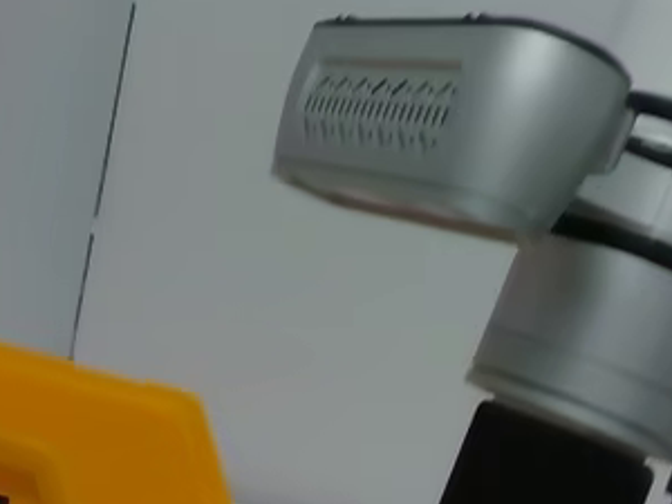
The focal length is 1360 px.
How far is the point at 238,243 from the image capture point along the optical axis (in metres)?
0.92

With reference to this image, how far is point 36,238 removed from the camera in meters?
0.87

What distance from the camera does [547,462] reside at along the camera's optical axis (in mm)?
395

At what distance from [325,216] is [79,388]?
13.09 inches

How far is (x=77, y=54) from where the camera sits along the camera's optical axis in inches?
34.45

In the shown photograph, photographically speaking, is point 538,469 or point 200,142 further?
point 200,142

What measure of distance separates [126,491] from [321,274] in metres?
0.34

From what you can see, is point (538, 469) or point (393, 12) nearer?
point (538, 469)

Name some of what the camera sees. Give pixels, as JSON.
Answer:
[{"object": "yellow bin", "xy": [28, 440]}]

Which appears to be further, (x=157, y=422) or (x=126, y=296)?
(x=126, y=296)

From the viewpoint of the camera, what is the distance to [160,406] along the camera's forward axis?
0.59 metres

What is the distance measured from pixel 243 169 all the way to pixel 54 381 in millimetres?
340

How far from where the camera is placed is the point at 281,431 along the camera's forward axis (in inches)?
36.17

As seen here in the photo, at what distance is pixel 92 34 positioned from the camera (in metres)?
0.89

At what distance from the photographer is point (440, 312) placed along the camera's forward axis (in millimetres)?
888

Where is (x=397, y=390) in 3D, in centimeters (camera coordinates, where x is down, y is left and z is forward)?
(9.0, -4.0, 89.7)

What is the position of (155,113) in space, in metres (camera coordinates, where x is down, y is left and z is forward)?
(-0.096, 0.124, 0.934)
